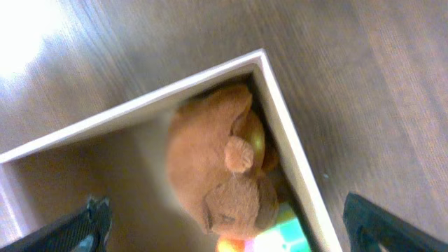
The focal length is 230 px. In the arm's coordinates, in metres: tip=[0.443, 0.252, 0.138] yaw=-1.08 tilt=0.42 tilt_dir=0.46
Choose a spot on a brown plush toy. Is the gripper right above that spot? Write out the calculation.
Brown plush toy: at (221, 157)
Spot straight below the gripper: (220, 174)
Offset right in the image ≈ 0.000 m
Offset up in the image ≈ 0.011 m
Image right, in the arm's axes = (cos(yaw), sin(yaw)) = (cos(-1.08), sin(-1.08)) = (0.471, -0.882)
Image up, in the arm's axes = (-sin(yaw), cos(yaw)) = (0.882, 0.471)
Move = offset right * image right + offset up * image up = 0.000 * (0.471, -0.882) + 0.011 * (0.882, 0.471) = (0.010, 0.005) m
Target = tip + move = (0.443, 0.252) + (0.010, 0.005) = (0.453, 0.257) m
Length of the move = sqrt(0.010^2 + 0.005^2) = 0.011 m
Lined up (within 0.02 m)? 0.011 < 0.02, so yes
